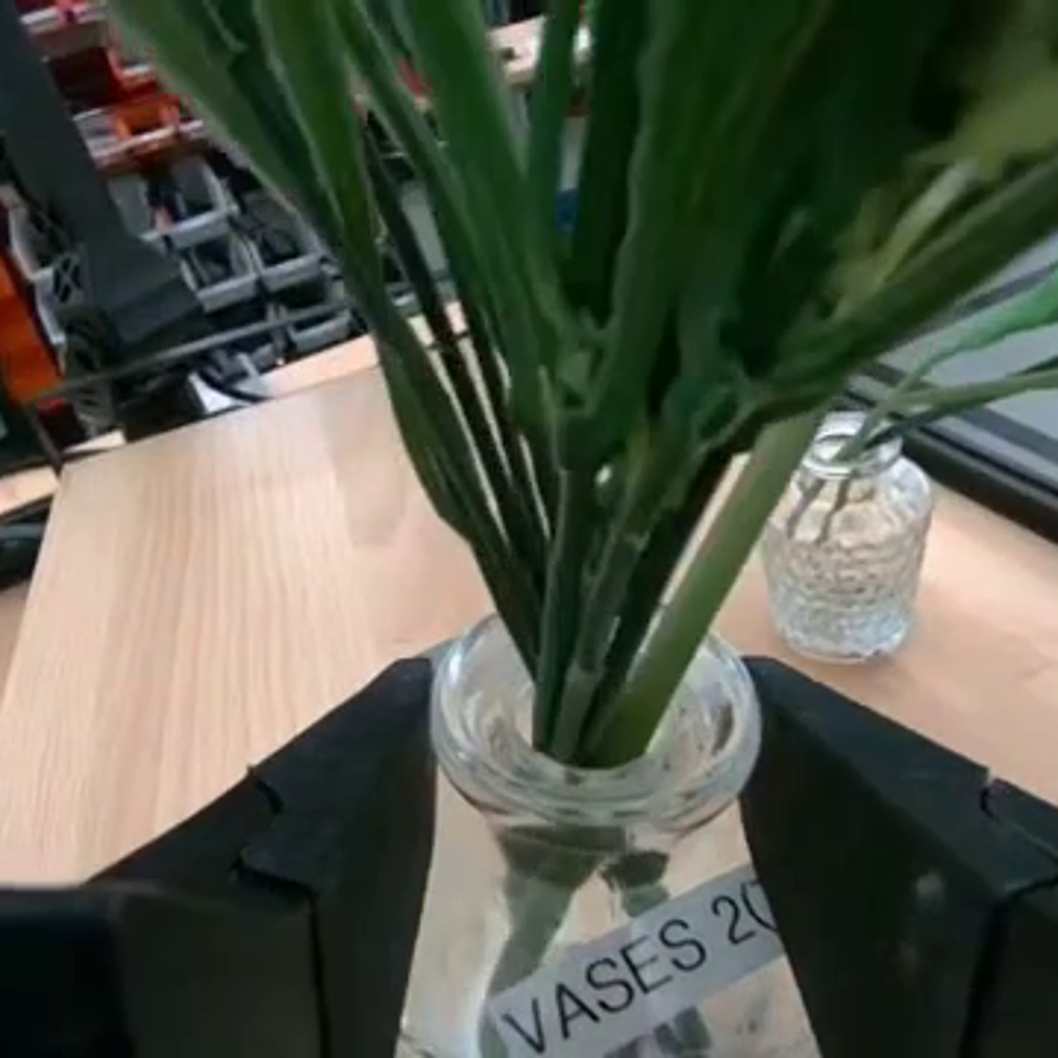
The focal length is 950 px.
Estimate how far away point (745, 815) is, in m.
0.098
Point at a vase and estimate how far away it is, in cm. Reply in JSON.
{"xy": [847, 530], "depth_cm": 36.6}
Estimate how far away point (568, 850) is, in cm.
9.5
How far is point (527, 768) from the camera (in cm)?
9.5
